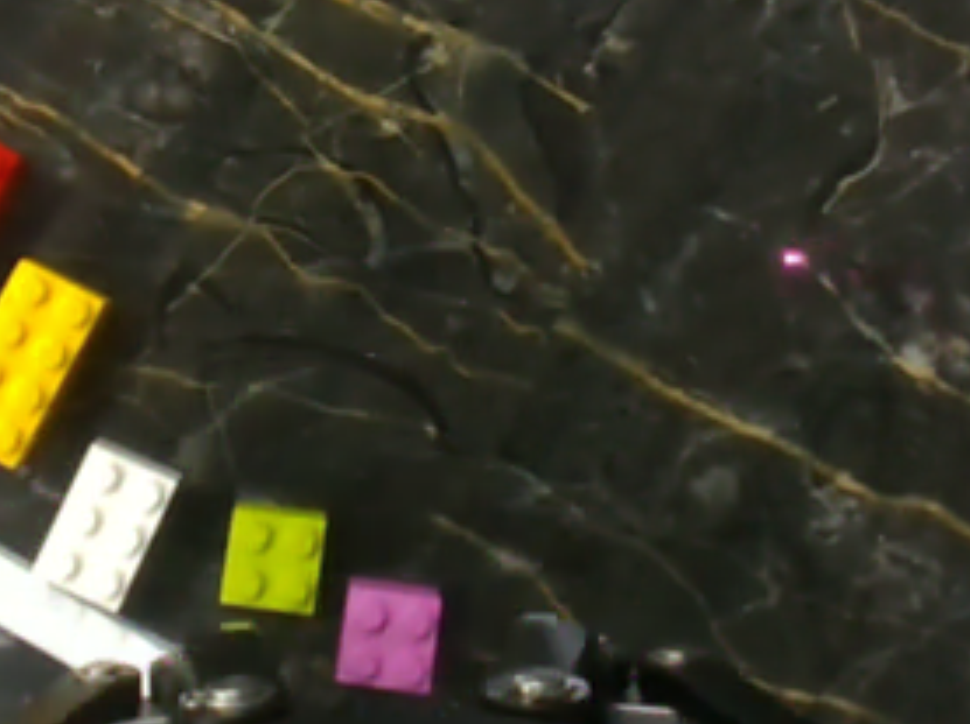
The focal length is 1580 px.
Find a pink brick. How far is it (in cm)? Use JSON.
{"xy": [390, 624], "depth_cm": 26.9}
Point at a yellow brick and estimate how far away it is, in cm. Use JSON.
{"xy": [19, 365], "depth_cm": 26.8}
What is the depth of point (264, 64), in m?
0.281
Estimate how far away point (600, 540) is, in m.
0.280
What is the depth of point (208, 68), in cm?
28.1
